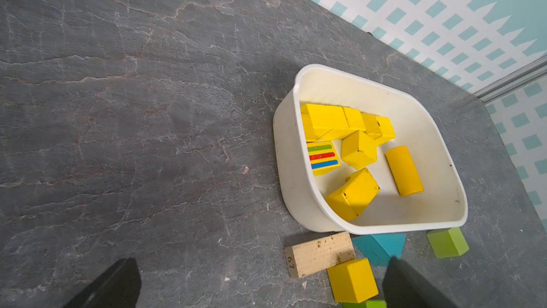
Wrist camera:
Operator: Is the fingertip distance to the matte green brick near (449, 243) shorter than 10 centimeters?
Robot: No
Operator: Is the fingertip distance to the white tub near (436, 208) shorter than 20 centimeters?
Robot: No
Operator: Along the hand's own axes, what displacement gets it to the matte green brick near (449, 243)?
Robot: Right 24.2 centimeters / down 18.2 centimeters / forward 16.8 centimeters
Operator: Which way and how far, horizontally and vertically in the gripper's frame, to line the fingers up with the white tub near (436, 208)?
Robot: Right 22.2 centimeters / down 14.1 centimeters
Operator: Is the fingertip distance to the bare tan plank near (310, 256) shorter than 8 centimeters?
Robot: No
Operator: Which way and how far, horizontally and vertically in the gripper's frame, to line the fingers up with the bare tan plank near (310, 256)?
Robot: Right 4.7 centimeters / down 11.5 centimeters
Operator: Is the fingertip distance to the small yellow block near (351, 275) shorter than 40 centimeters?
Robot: Yes
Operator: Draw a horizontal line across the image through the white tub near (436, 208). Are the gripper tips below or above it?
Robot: Below
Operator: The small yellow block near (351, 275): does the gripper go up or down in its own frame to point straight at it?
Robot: Down
